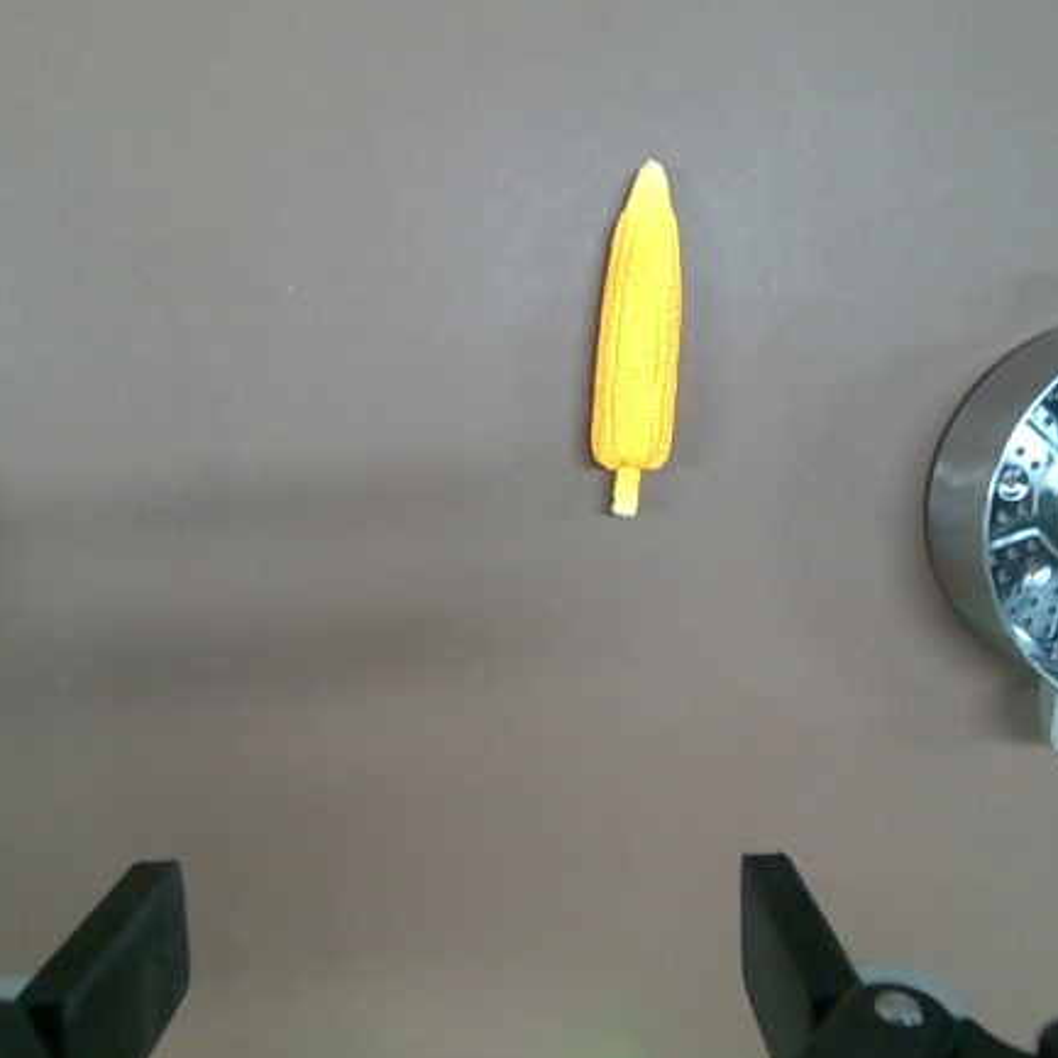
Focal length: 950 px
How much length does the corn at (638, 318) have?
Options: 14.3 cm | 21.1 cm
21.1 cm
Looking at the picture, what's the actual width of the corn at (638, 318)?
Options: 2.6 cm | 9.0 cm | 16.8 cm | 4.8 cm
4.8 cm
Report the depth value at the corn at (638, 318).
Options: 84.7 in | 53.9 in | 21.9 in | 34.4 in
21.9 in
